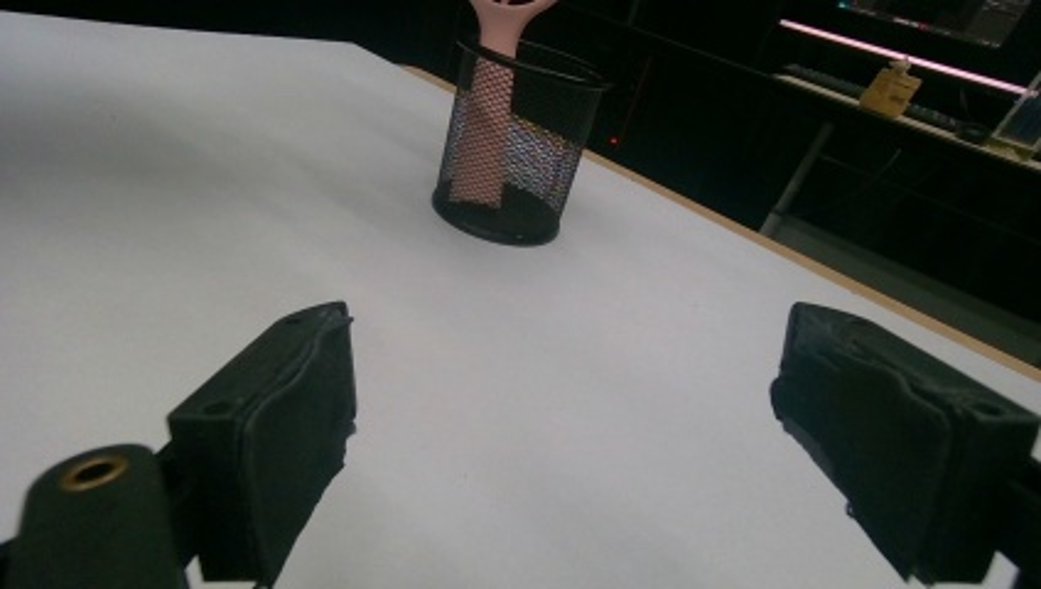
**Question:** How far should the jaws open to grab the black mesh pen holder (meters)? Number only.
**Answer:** 0.075

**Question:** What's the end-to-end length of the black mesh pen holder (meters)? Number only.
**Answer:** 0.123

